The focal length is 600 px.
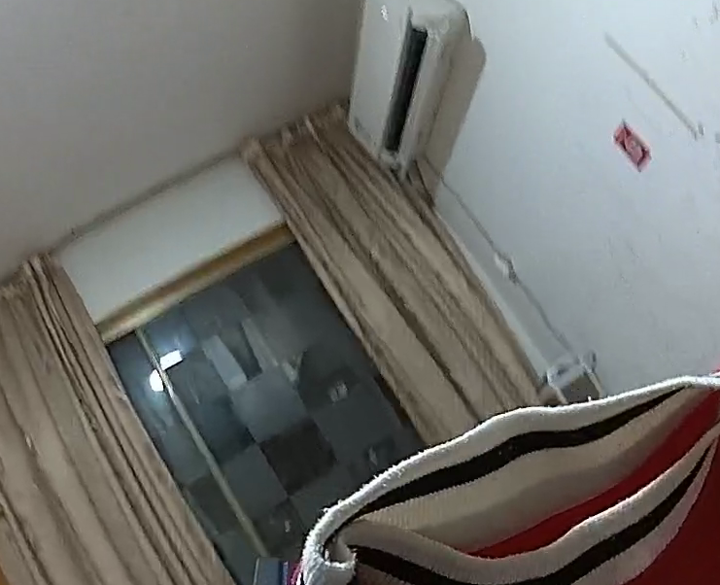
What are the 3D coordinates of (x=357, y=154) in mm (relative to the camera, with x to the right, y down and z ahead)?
(-4, -658, 2773)

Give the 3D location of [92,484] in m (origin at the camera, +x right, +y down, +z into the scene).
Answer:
(-1.012, 0.700, 2.006)

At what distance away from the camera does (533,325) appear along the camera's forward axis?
7.884 feet

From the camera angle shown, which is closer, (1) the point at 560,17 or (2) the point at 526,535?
(2) the point at 526,535

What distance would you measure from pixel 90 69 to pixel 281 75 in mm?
877

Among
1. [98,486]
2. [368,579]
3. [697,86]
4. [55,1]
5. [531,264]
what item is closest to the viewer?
[368,579]

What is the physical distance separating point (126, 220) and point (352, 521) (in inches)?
107.88

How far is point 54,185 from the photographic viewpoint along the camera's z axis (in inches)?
85.71

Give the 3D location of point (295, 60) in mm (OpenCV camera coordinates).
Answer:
(-251, -1025, 2465)

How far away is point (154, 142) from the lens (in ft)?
7.78

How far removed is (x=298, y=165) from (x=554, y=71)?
135.9 cm

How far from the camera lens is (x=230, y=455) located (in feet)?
7.27

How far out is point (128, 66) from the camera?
194.9 cm

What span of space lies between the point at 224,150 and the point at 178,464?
1.45 metres

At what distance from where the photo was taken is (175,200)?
265.8 centimetres

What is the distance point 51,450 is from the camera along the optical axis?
2048mm

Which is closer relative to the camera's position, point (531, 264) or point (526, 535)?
point (526, 535)

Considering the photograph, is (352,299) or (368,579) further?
(352,299)

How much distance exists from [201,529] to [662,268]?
1.81m

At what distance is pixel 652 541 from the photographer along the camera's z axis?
10.7cm

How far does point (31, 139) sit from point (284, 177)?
45.19 inches

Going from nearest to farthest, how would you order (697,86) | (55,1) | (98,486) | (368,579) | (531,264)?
(368,579), (697,86), (55,1), (98,486), (531,264)

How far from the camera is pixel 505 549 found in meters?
0.10
